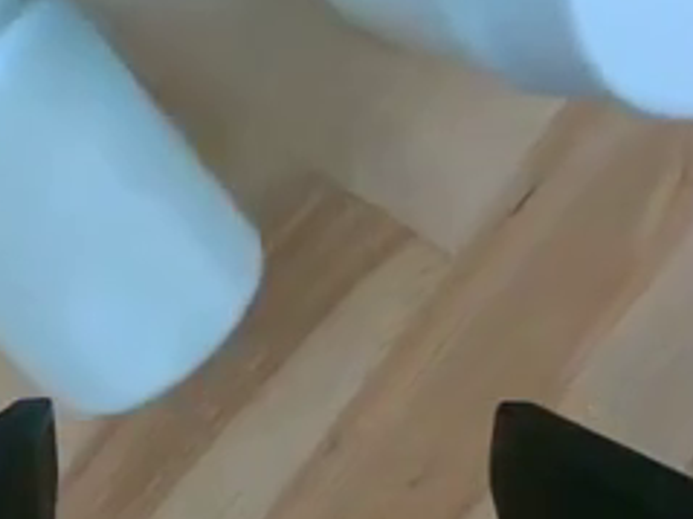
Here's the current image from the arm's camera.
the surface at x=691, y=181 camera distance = 20.1 centimeters
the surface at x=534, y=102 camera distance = 18.0 centimeters
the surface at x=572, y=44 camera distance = 9.8 centimeters
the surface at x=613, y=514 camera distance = 8.6 centimeters
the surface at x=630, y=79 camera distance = 10.1 centimeters
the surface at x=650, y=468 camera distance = 9.2 centimeters
